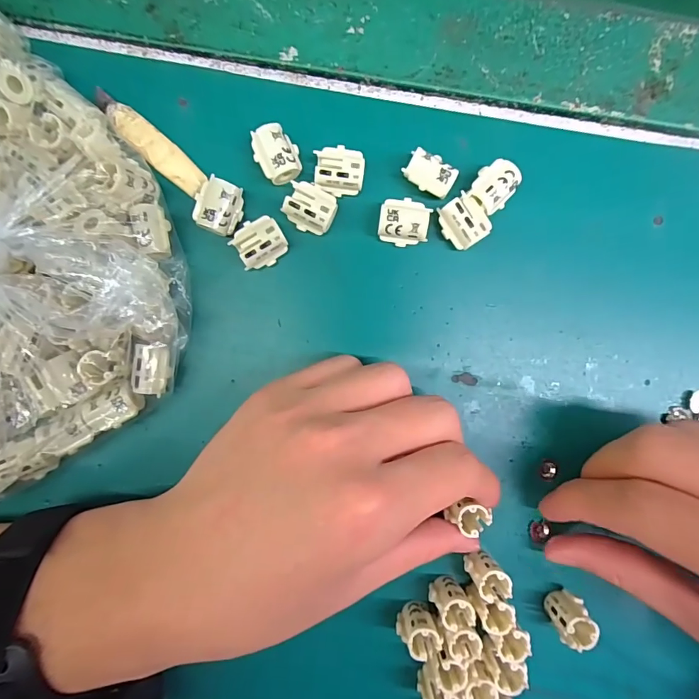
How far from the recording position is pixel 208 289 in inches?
7.70

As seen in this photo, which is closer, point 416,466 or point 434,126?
point 416,466

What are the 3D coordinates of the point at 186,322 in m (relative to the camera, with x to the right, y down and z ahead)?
(-0.074, -0.012, 0.192)

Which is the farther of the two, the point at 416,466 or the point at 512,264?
the point at 512,264

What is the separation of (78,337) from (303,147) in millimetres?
128

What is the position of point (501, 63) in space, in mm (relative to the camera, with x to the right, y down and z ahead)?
(71, -133, 196)

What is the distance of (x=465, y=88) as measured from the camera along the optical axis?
7.73 inches

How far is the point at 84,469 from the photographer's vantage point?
7.63 inches

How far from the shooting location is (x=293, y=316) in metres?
0.199

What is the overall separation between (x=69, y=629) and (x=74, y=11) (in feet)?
0.830

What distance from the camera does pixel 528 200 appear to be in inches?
7.79

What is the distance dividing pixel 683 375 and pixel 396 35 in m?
0.211

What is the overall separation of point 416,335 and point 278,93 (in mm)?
129

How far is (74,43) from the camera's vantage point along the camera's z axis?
0.619 ft

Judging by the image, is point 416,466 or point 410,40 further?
point 410,40

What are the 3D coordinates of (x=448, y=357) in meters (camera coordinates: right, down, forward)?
(0.047, 0.004, 0.201)

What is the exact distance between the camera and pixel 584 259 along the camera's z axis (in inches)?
7.96

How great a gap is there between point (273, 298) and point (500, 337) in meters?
0.110

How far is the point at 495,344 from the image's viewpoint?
0.661ft

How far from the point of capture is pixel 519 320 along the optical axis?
0.201m

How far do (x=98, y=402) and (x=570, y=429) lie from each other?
0.714 feet
